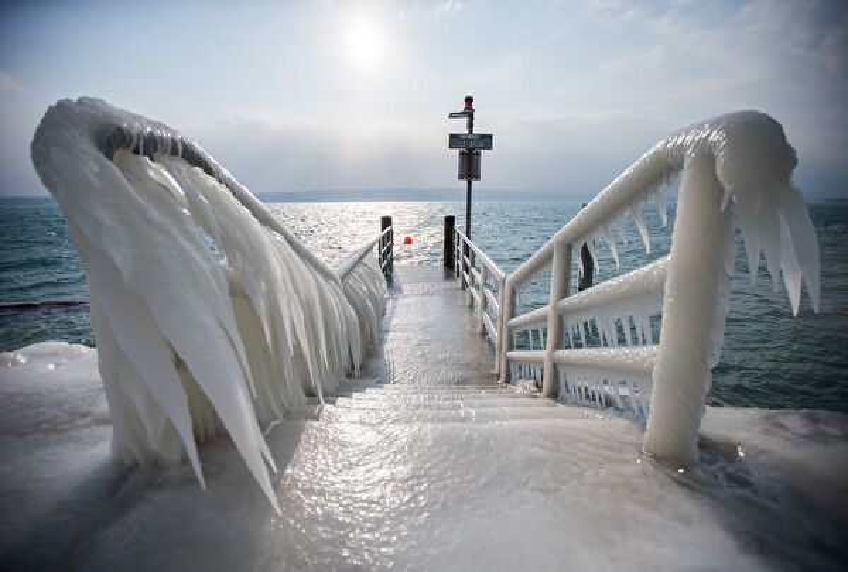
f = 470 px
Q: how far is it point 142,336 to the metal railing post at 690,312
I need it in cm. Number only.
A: 148.4
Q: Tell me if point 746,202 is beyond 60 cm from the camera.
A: yes
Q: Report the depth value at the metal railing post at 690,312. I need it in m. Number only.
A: 1.337
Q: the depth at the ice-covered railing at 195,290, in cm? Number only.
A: 126.4
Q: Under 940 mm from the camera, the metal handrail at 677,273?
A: no
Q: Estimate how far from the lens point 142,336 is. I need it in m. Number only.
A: 1.180
